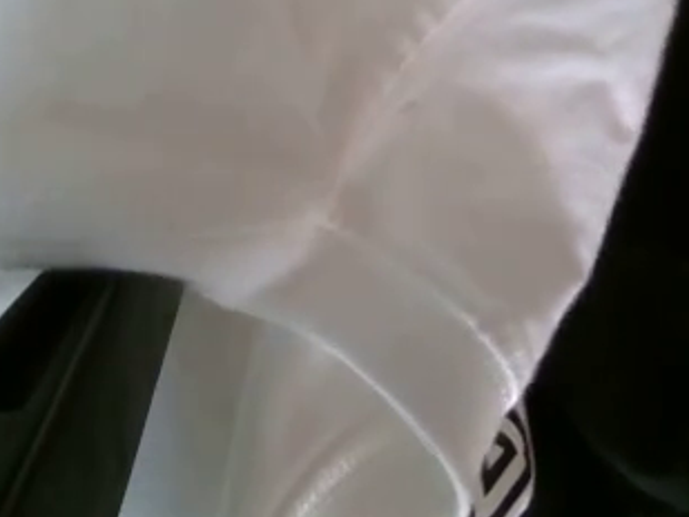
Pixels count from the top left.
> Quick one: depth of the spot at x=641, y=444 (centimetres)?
The depth is 22.6 centimetres.
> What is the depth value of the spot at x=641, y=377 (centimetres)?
Depth: 23.5 centimetres.
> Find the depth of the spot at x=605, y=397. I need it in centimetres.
It's 23.4 centimetres away.
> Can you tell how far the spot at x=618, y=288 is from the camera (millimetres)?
The depth is 249 millimetres.
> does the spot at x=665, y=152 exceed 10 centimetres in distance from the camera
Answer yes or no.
yes
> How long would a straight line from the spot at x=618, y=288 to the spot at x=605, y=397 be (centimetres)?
Around 4.0 centimetres, point to point.
